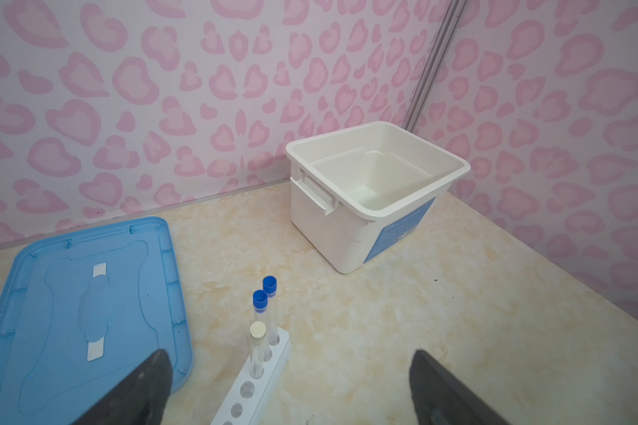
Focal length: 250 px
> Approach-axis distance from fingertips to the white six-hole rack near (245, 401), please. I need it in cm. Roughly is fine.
11cm
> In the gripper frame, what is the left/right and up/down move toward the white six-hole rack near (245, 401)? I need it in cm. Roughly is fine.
left 5cm / down 22cm
